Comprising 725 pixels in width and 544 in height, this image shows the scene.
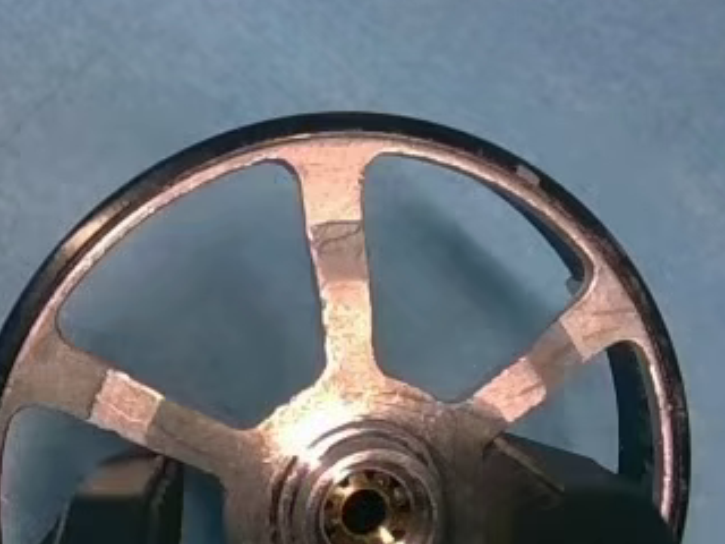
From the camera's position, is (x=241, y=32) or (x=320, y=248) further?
(x=241, y=32)

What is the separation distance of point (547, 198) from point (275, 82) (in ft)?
0.196

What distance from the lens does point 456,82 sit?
157 millimetres

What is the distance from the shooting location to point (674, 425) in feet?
0.343

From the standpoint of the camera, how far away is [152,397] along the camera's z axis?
8.9 centimetres

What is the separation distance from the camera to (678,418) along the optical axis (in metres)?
0.105

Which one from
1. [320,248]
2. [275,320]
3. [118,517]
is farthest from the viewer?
[275,320]

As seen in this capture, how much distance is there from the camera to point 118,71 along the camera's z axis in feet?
0.444

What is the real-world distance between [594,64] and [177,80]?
0.242ft

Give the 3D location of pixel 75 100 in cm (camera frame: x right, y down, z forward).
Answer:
(-4.3, -2.6, 13.2)

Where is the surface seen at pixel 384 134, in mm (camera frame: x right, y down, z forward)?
(2, -14, 99)

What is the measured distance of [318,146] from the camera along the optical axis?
0.314ft

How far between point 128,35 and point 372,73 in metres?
0.040

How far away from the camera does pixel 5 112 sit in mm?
129

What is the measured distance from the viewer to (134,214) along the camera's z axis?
0.293ft

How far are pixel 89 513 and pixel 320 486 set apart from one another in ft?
0.086

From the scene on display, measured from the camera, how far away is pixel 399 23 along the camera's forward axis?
15.6cm

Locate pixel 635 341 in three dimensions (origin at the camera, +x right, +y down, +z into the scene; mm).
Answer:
(29, 8, 102)

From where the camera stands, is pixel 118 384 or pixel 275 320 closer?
pixel 118 384

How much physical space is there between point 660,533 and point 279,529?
0.036 m

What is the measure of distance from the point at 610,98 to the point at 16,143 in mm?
100

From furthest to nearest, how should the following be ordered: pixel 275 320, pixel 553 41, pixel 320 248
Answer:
pixel 553 41 → pixel 275 320 → pixel 320 248

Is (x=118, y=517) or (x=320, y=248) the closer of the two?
(x=118, y=517)
